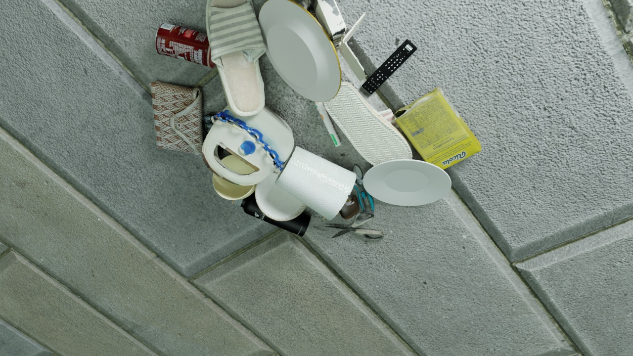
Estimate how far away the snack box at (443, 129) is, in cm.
102.3
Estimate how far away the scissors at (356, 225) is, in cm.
123.8
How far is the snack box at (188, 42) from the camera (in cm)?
98.4
